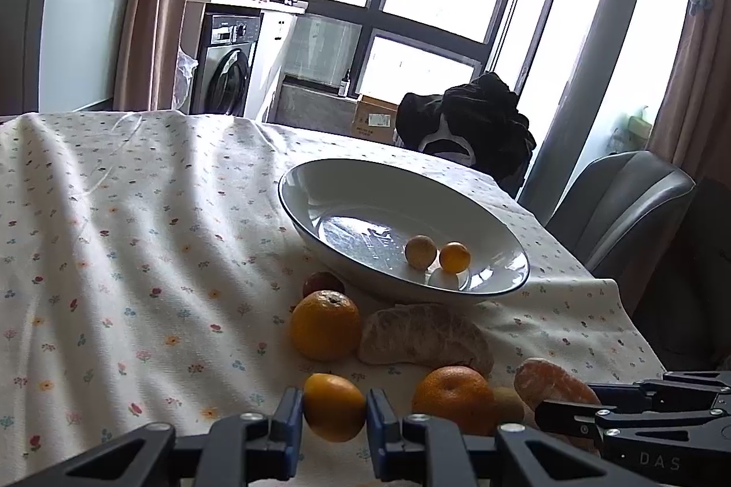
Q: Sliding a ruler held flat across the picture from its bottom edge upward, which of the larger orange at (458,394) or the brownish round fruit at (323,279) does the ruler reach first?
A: the larger orange
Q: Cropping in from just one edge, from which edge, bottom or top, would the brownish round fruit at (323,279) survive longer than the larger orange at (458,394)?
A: bottom
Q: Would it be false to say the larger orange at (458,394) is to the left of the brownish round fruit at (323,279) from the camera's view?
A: yes
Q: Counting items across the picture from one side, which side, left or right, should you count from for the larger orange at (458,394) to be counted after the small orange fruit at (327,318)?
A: left
